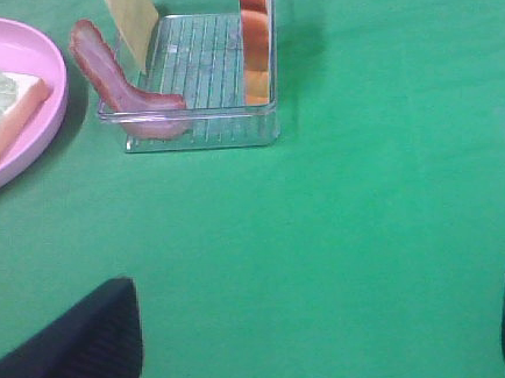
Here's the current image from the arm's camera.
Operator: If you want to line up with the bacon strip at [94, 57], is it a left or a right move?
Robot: Left
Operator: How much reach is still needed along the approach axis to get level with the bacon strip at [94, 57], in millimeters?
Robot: 326 millimeters
